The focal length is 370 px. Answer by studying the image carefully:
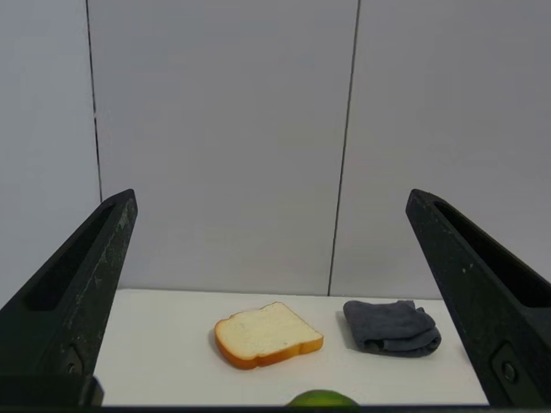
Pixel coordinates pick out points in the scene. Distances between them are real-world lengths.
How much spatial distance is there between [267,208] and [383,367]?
29.4cm

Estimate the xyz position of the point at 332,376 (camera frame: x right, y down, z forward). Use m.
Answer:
(0.073, 0.219, 0.482)

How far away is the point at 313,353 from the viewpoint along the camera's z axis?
0.524 metres

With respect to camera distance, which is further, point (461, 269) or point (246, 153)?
point (246, 153)

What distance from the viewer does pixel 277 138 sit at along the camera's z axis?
0.597 m

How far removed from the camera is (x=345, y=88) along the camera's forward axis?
0.580m

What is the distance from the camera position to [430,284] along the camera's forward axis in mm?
689

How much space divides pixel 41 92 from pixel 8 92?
0.062 metres

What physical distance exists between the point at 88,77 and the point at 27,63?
0.166m

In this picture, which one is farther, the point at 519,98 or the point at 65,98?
the point at 519,98

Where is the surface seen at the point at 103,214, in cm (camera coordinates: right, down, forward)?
(-5.1, 0.2, 10.5)

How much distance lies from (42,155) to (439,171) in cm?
58.8

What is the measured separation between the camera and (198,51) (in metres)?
0.551

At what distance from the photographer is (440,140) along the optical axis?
0.614 m

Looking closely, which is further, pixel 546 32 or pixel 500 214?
pixel 500 214

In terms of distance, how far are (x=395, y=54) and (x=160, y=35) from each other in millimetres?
352

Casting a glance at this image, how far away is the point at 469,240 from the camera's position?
4.05 inches

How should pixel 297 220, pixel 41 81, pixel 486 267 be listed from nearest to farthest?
1. pixel 486 267
2. pixel 41 81
3. pixel 297 220

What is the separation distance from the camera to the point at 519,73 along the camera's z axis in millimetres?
590

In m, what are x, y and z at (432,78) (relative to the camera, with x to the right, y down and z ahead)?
(0.236, -0.194, 0.584)

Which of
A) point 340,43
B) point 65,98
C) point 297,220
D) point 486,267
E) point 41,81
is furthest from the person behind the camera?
point 297,220

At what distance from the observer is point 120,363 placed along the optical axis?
47.4 centimetres

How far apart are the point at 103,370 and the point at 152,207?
26.8 centimetres
